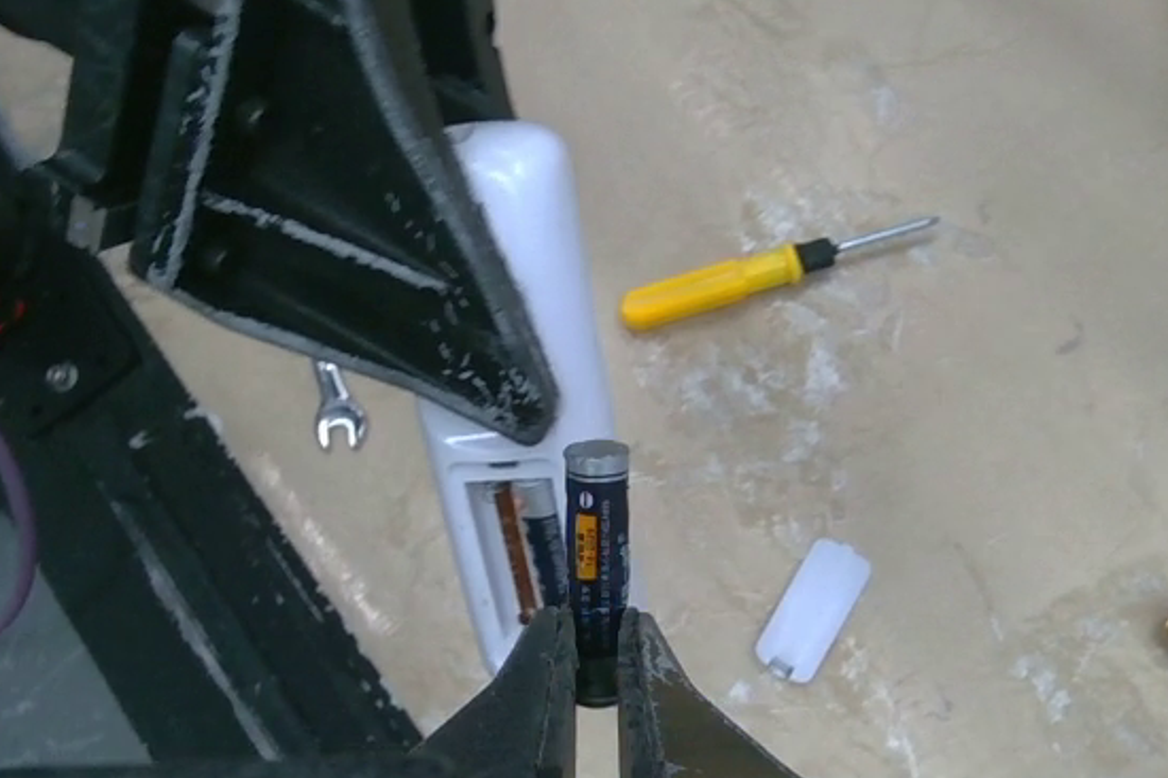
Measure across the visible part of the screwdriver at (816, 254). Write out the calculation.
Physical span: about 14.9 cm
Edges: (621, 316), (937, 217)
Span in the image = sqrt((937 - 621)^2 + (316 - 217)^2) = 331 px
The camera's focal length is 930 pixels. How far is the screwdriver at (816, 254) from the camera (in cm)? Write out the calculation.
Distance from the camera = focal length * physical span / span in the image = 930 * 14.9 / 331 = 41.9 cm
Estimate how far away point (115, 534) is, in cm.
43.8
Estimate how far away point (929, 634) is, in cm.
39.2
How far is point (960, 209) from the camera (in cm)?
41.8
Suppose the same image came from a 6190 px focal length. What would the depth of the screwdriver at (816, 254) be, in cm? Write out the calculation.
Distance from the camera = focal length * physical span / span in the image = 6190 * 14.9 / 331 = 278.6 cm
